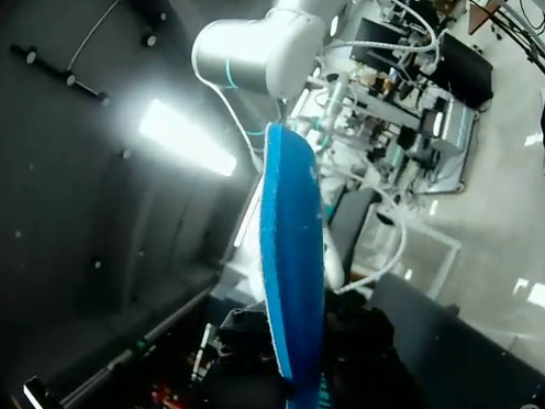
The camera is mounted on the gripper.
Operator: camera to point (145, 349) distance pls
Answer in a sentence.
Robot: The depth of point (145, 349) is 308.8 cm.
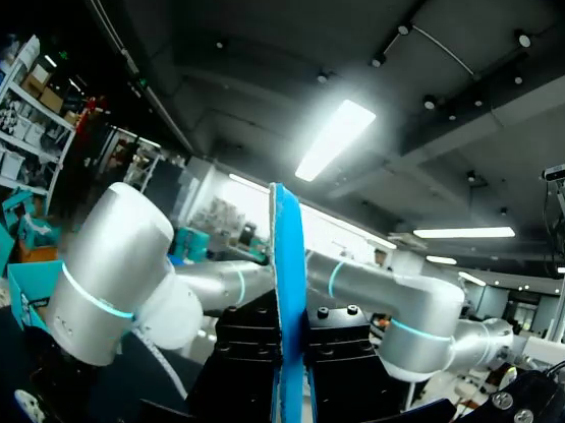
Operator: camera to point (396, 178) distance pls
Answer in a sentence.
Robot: The depth of point (396, 178) is 323.4 cm.
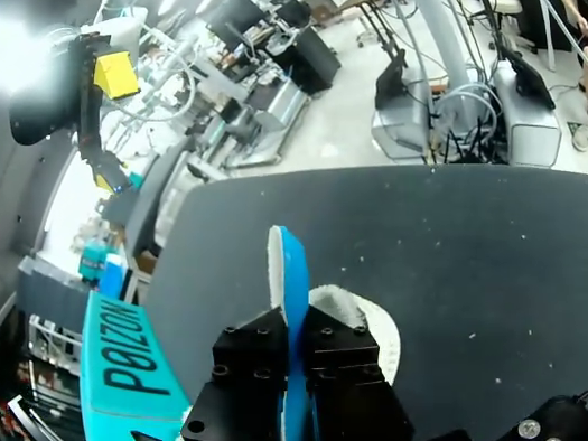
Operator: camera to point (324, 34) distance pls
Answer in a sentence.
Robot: The depth of point (324, 34) is 277.6 cm.
